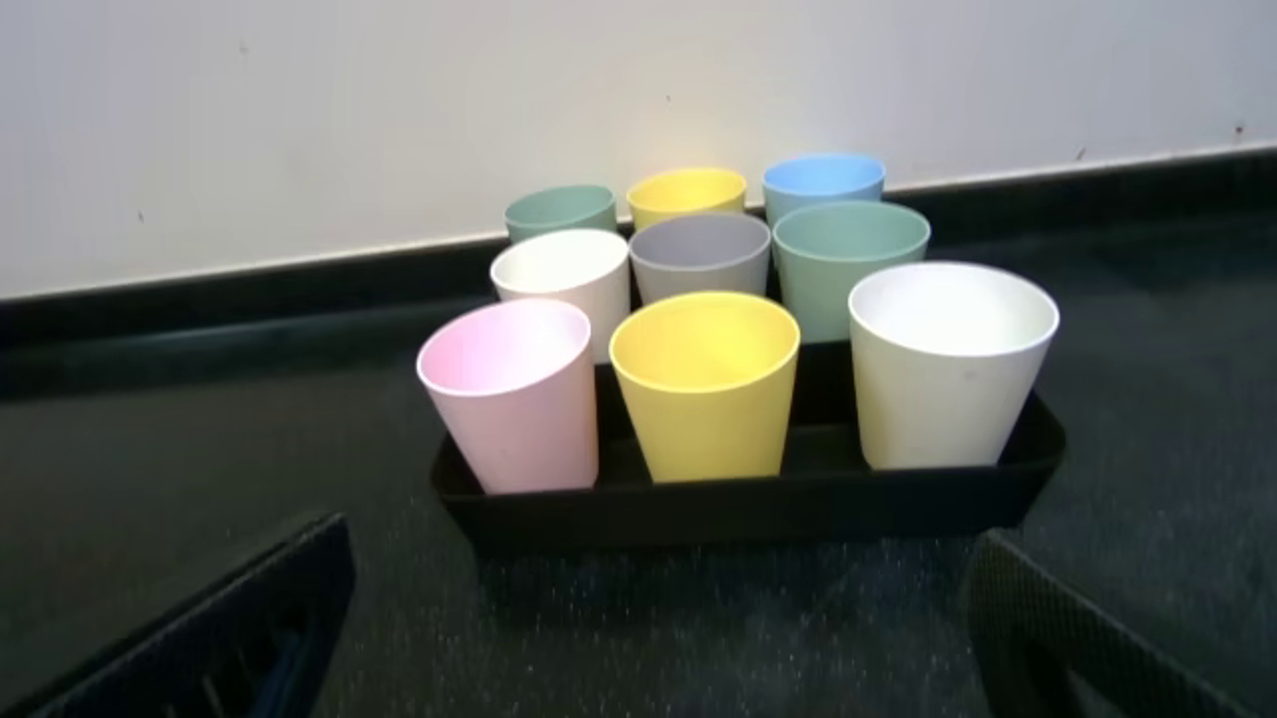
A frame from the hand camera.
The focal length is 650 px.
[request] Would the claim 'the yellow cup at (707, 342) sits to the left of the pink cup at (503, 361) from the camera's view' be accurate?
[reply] no
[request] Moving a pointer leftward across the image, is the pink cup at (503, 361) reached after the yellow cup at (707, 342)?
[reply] yes
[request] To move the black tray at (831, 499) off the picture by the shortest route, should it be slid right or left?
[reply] right
